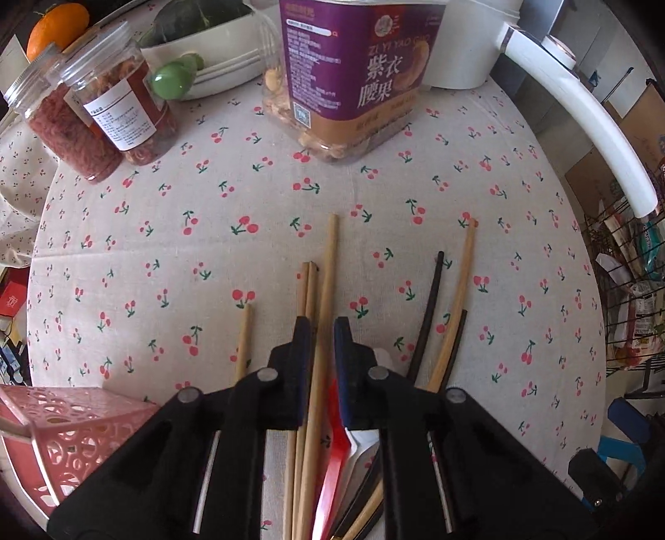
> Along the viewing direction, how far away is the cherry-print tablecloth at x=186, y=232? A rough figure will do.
151mm.
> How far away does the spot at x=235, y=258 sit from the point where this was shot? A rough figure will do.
147mm.
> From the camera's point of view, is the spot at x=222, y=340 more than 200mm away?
No.
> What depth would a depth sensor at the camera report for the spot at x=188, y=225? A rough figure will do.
153mm.
